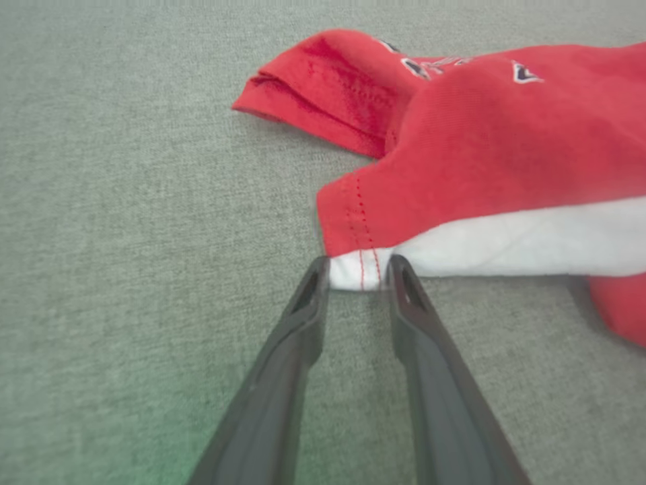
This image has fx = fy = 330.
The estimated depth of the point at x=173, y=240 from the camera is 11.2 cm.
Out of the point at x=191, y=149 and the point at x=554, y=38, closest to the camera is the point at x=191, y=149.
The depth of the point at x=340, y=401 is 9.1 cm.
